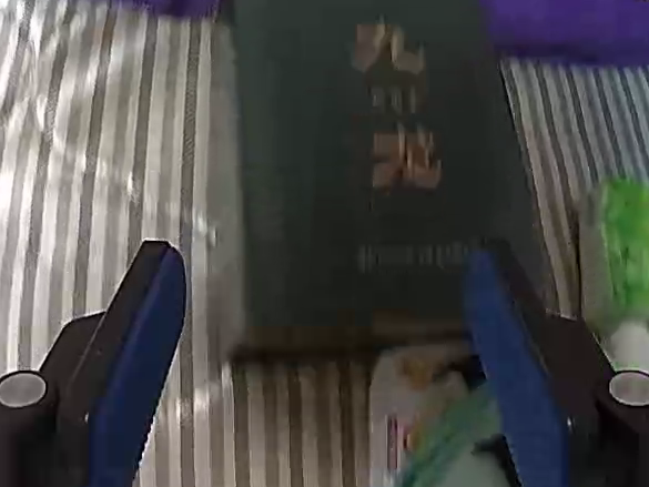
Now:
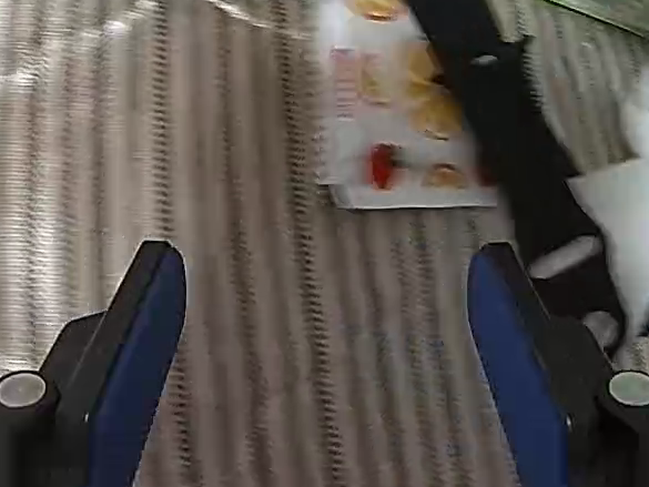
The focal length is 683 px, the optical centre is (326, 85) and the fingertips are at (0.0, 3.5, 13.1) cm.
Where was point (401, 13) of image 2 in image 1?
[447, 373]
